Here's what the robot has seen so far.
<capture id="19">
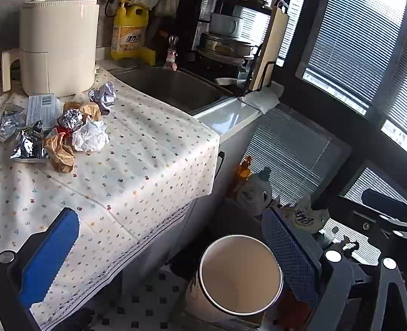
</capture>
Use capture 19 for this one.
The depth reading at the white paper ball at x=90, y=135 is 378 millimeters.
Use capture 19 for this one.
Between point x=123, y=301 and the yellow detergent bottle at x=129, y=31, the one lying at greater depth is point x=123, y=301.
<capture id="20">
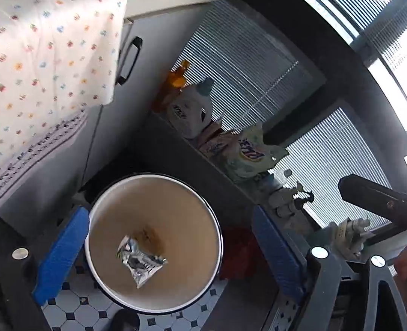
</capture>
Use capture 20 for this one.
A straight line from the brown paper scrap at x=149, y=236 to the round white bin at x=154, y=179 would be 233 millimeters long.
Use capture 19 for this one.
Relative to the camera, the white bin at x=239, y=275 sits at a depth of 722 millimeters.
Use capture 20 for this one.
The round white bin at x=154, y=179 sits 398 millimeters from the camera.
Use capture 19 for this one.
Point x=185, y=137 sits 499 millimeters from the camera.
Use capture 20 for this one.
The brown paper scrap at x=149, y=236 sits 561 millimeters from the camera.
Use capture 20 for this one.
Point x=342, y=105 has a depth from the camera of 677 millimeters.
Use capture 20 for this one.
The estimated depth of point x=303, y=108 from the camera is 753 millimeters.
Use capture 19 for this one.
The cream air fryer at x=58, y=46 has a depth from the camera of 392 millimeters.
